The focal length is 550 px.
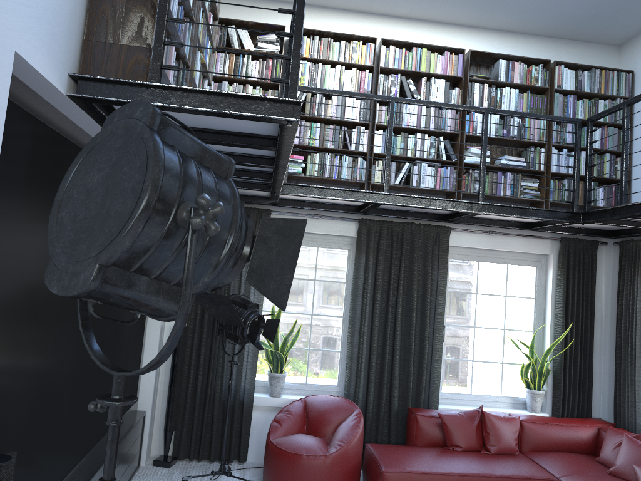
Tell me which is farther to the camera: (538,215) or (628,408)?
(628,408)

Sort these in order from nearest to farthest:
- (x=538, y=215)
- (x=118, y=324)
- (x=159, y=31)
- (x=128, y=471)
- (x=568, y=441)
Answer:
(x=159, y=31) → (x=118, y=324) → (x=128, y=471) → (x=538, y=215) → (x=568, y=441)

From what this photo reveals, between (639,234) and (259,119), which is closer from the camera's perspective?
(259,119)

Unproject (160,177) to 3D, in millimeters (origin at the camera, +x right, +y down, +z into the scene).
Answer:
(-268, -68, 931)

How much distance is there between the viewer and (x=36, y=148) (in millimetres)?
2281

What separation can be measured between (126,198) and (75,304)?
2.29 m

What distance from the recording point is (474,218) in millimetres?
5622

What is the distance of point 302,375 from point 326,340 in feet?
1.37

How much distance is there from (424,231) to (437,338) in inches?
41.3

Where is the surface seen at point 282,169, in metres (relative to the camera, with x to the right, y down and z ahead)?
(-0.24, -0.30, 3.45)

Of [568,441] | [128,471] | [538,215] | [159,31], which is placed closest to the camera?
[159,31]

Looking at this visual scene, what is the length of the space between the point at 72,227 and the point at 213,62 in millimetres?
3883

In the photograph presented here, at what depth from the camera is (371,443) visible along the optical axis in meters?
4.94

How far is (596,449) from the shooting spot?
5.16 meters

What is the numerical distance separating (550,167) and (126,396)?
17.3ft

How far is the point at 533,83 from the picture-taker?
18.3ft

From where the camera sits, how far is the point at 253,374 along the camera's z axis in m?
5.21

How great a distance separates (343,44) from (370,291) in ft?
7.96

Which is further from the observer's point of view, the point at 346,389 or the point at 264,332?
the point at 346,389

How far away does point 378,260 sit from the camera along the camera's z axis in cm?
541

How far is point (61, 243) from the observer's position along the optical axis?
102cm

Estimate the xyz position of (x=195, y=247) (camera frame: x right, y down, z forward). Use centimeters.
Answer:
(-22, 5, 96)

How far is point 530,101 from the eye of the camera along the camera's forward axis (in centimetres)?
557
